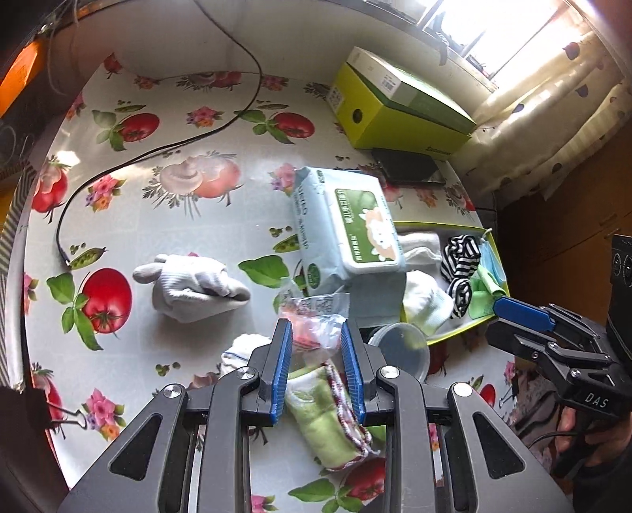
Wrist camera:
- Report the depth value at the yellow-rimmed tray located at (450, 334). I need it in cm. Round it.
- About 26 cm from the camera.
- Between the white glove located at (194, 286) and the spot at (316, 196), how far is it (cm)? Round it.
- Straight line: 14 cm.
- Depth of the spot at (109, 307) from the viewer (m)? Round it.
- Its depth is about 0.18 m.
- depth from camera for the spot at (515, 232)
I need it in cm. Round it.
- About 76 cm.
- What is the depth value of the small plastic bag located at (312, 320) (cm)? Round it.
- It's about 20 cm away.
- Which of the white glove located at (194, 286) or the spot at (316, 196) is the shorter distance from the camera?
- The white glove located at (194, 286), it seems.
